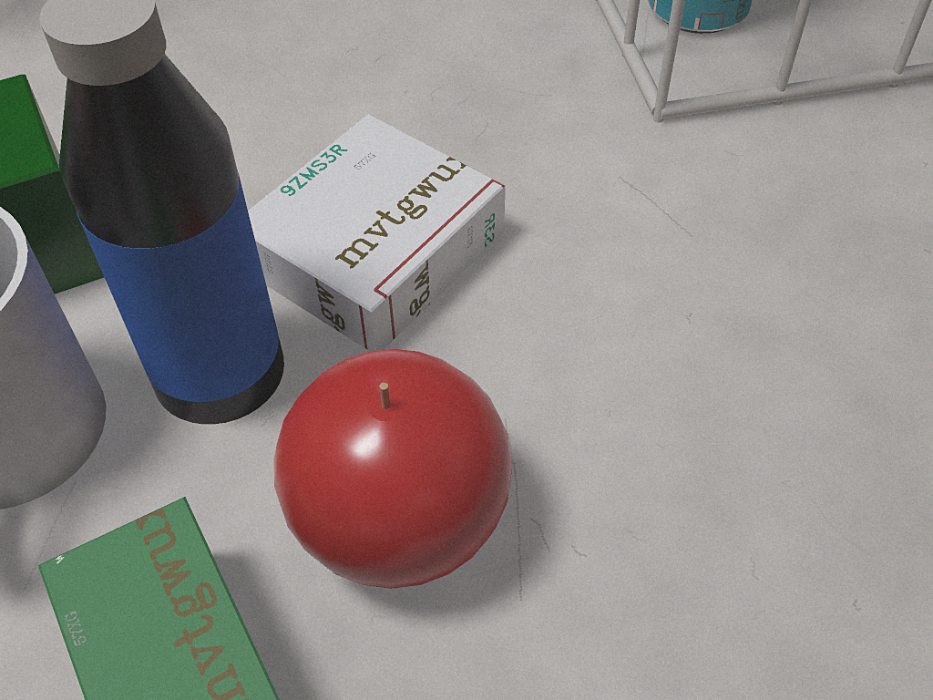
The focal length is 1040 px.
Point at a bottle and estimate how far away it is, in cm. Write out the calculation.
Location: (163, 211)
Edges: (82, 225), (241, 184)
Apparent size = sqrt((241 - 82)**2 + (225 - 184)**2) = 164 px
True size ~ 4.9 cm
Depth = focal length * true size / apparent size = 1040 * 4.9 / 164 = 31.1 cm
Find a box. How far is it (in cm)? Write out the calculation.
Location: (374, 231)
Edges: (293, 302), (444, 154)
Apparent size = sqrt((444 - 293)**2 + (302 - 154)**2) = 211 px
True size ~ 8.9 cm
Depth = focal length * true size / apparent size = 1040 * 8.9 / 211 = 43.9 cm
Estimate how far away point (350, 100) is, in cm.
50.1
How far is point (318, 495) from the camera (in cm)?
30.4
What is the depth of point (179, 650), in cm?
29.4
